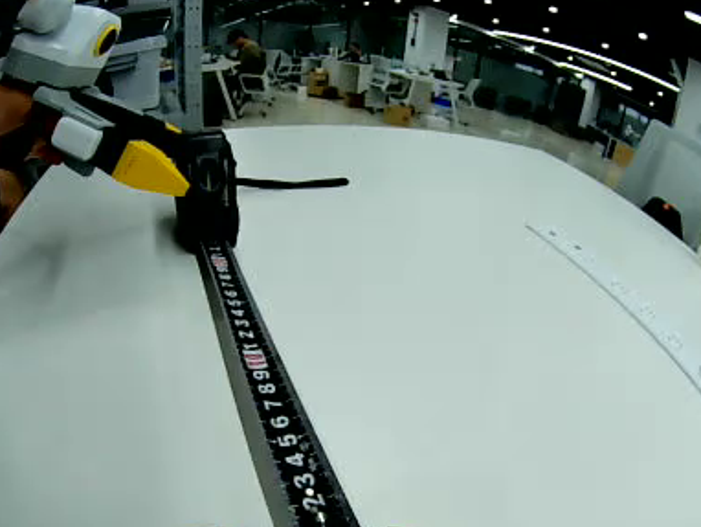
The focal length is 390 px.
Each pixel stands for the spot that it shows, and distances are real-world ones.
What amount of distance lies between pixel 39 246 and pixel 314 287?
25.4cm

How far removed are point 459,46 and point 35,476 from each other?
6421mm

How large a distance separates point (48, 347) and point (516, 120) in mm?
6110

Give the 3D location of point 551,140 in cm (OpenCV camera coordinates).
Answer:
(278.4, -182.4, 472.9)

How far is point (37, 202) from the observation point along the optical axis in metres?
0.353

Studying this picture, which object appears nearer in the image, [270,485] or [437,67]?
[270,485]

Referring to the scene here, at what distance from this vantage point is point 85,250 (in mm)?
263

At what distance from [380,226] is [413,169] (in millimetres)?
208

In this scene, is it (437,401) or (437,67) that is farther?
(437,67)

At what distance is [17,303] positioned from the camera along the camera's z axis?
199 mm

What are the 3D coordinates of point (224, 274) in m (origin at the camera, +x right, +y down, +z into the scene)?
(-0.078, 0.006, 0.235)

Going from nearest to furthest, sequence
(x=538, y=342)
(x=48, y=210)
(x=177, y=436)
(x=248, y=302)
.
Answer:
(x=177, y=436) < (x=248, y=302) < (x=538, y=342) < (x=48, y=210)

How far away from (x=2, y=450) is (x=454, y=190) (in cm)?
50.2

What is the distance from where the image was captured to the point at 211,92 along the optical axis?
3.480 metres

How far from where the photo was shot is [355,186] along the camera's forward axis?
1.400ft

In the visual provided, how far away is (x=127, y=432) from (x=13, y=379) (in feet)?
0.288

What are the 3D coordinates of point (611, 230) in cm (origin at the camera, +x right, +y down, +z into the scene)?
(41.3, -7.4, 51.6)

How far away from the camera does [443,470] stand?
15.0 cm

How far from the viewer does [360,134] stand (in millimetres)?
666

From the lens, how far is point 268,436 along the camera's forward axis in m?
0.138

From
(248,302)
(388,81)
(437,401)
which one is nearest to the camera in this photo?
(437,401)

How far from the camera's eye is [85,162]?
192mm

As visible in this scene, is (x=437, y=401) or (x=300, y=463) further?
(x=437, y=401)
